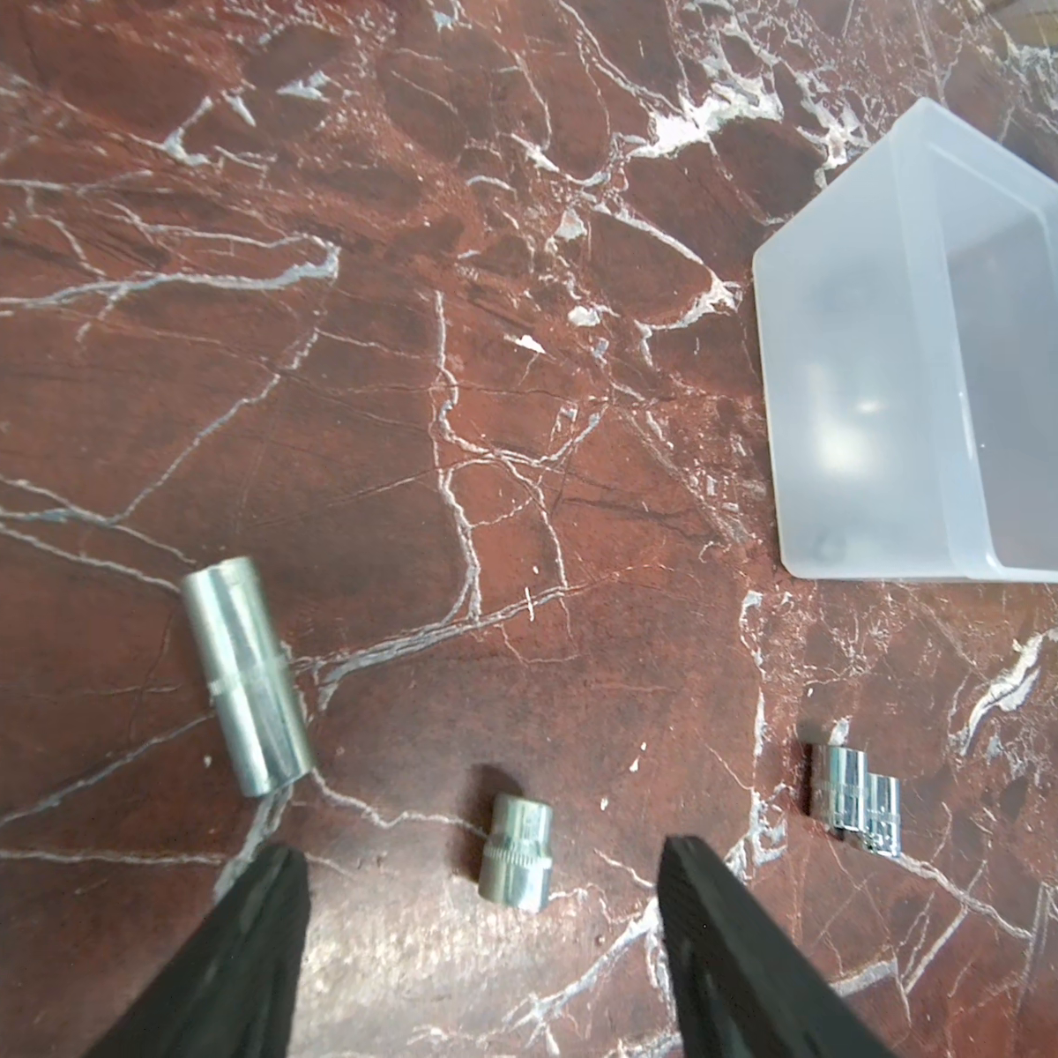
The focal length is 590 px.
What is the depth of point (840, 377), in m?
0.209
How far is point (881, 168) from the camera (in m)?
0.198
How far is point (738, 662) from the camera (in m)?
0.214
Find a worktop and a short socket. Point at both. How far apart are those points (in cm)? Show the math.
Worktop: at (51, 318), depth ~ 13.6 cm
Short socket: at (517, 853), depth ~ 15.0 cm
Difference in the image plane ~ 16.3 cm
Depth difference = 15.0 - 13.6 = 1.4 cm
Total distance = sqrt(difference in the image plane**2 + depth difference**2) = sqrt(16.3**2 + 1.4**2) = 16.4 cm
